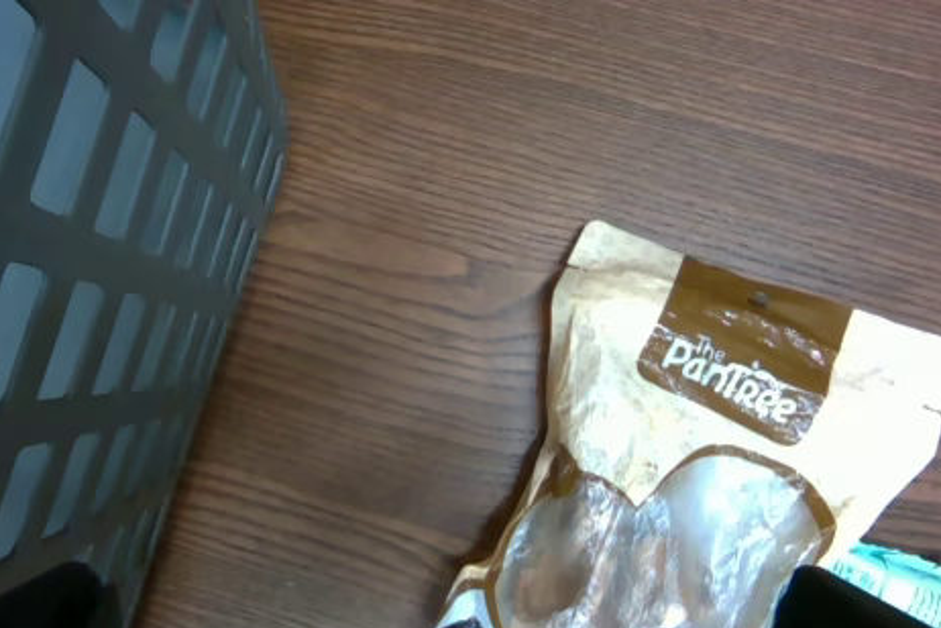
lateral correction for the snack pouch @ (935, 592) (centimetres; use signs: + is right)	+20.6
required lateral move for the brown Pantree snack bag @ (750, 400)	right
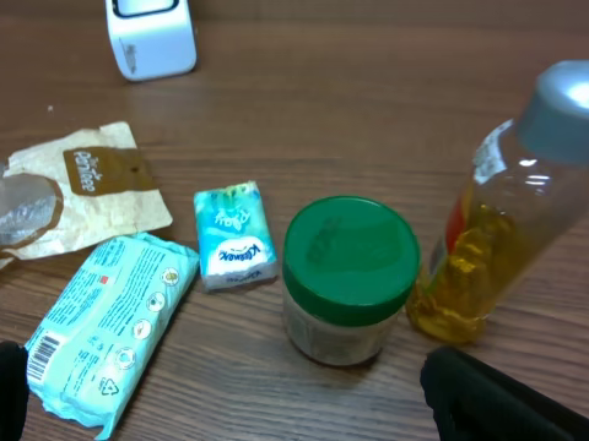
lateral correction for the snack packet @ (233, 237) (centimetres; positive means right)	-0.3
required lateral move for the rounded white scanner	left
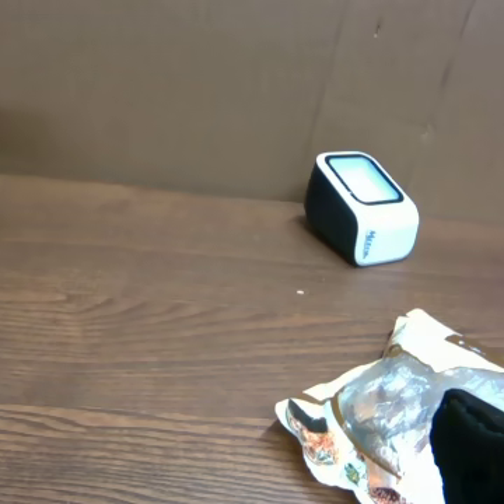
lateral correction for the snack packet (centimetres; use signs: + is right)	+10.6
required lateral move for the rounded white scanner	right
